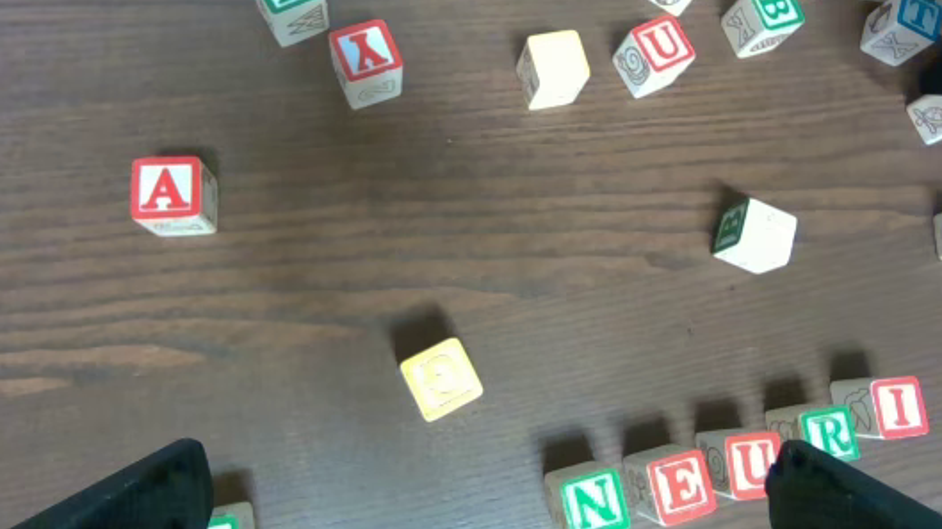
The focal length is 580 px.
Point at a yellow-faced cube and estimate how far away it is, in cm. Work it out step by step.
Pixel: (442, 382)
Opposite edges: (427, 349), (456, 408)
Apparent size = √((456 − 427)² + (408 − 349)²) = 66 px
Actual size ≈ 3.0 cm
Depth = focal length × actual size / apparent size = 580 × 3.0 / 66 = 26.4 cm
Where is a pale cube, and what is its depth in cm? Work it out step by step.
Pixel: (652, 57)
Opposite edges: (637, 27), (670, 85)
Apparent size = √((670 − 637)² + (85 − 27)²) = 67 px
Actual size ≈ 3.8 cm
Depth = focal length × actual size / apparent size = 580 × 3.8 / 67 = 32.9 cm
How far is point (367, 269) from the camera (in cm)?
30.5
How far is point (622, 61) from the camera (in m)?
0.347
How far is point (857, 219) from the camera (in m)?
0.362
